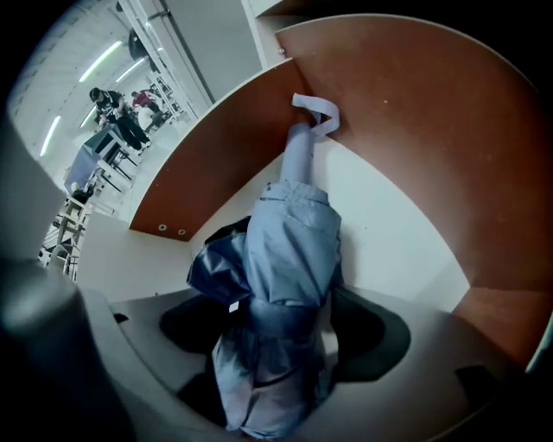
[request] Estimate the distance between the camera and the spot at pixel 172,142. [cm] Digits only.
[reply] 116.7
